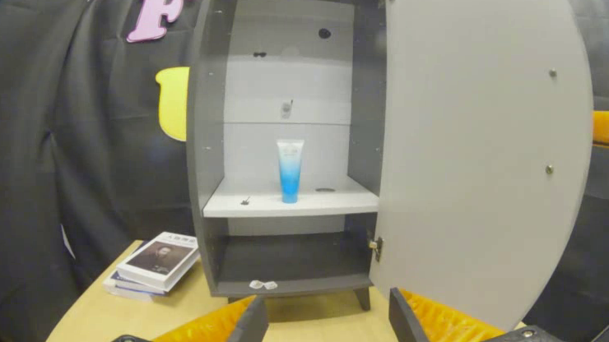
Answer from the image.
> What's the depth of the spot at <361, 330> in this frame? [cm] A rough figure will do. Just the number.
52
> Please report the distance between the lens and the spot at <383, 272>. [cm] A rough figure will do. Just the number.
49
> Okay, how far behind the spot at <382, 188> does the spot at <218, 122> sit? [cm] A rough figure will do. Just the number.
14
